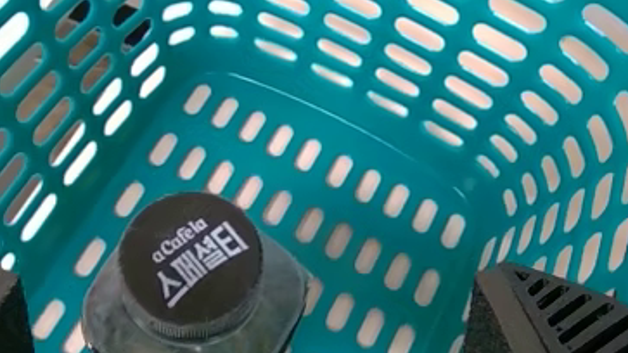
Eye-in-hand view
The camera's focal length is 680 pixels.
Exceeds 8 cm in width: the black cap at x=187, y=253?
nope
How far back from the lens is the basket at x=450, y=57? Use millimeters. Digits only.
319
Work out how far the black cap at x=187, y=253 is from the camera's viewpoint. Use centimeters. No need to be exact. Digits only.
18
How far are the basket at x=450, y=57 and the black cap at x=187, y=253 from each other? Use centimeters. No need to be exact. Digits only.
19
